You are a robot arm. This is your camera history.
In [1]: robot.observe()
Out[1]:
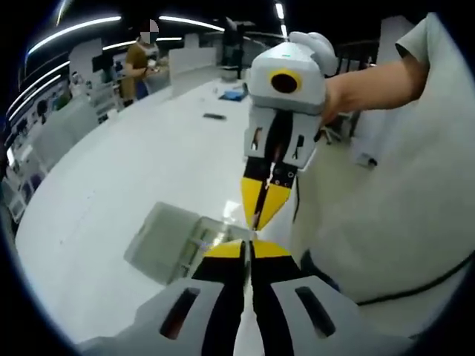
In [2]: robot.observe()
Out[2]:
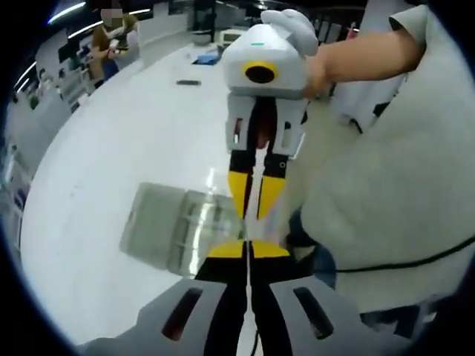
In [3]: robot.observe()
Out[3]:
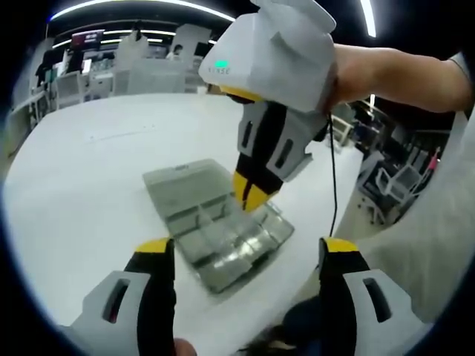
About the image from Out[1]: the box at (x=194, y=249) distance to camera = 28.2 cm.
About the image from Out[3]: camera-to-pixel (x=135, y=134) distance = 40.0 cm.
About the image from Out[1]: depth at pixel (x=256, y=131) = 16.1 cm.
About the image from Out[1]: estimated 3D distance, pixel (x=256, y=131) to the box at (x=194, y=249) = 25.8 cm.
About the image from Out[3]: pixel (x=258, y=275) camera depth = 20.2 cm.
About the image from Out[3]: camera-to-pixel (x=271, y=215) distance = 26.2 cm.
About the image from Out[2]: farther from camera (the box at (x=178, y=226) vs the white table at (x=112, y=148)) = The white table.
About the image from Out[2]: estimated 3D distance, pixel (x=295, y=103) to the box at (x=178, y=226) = 27.0 cm.
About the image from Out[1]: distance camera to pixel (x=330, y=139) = 236.4 cm.
